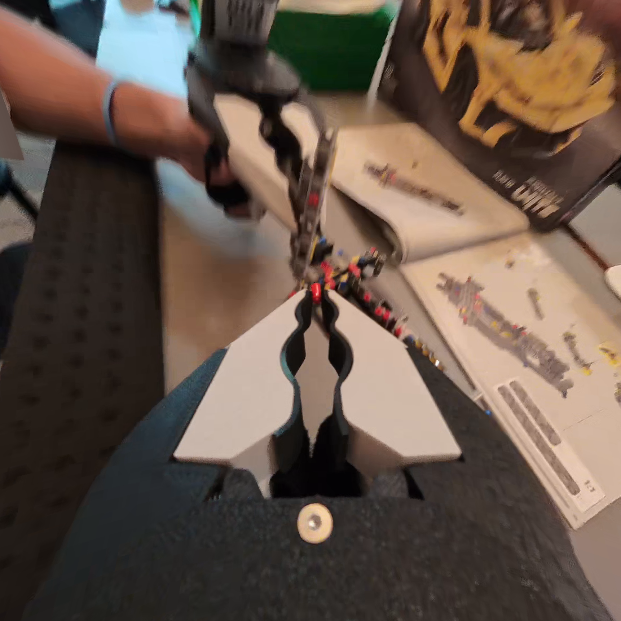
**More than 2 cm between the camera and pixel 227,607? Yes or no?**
yes

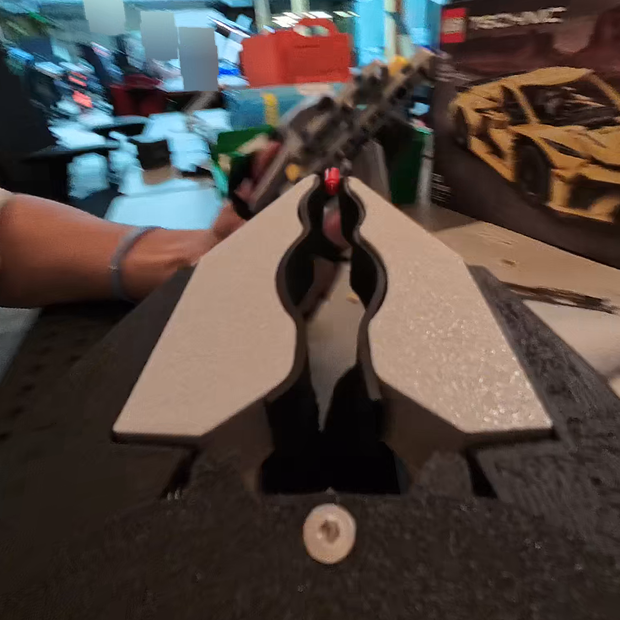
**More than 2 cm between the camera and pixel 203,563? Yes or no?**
yes

